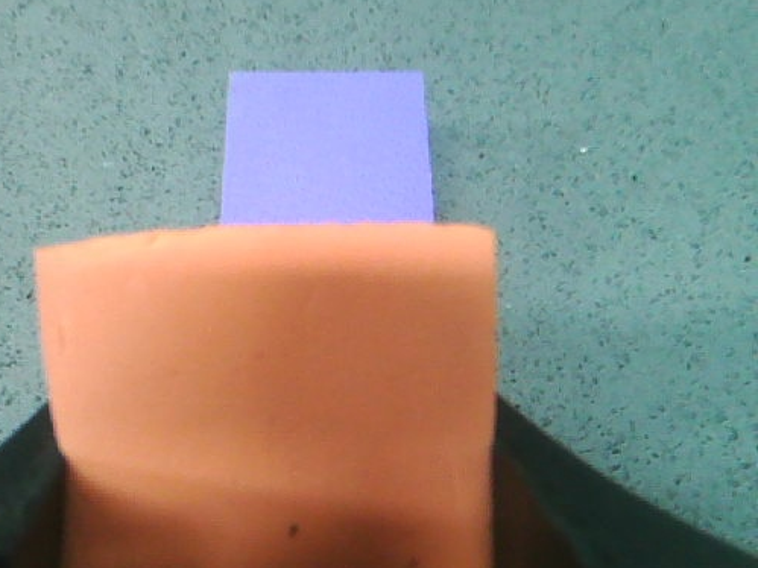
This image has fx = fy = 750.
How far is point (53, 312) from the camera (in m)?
0.10
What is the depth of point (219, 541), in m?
0.09
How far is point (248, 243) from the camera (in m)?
0.10
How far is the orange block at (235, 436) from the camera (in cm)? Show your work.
Actual span ≈ 5.4 cm
Edges: (56, 436), (491, 436)
Apparent span = 491 - 56 = 435 px
Depth = focal length * actual span / apparent span = 750 * 5.4 / 435 = 9.3 cm
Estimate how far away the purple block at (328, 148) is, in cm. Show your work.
Actual span ≈ 5.8 cm
Edges: (227, 148), (427, 148)
Apparent span = 427 - 227 = 200 px
Depth = focal length * actual span / apparent span = 750 * 5.8 / 200 = 21.8 cm
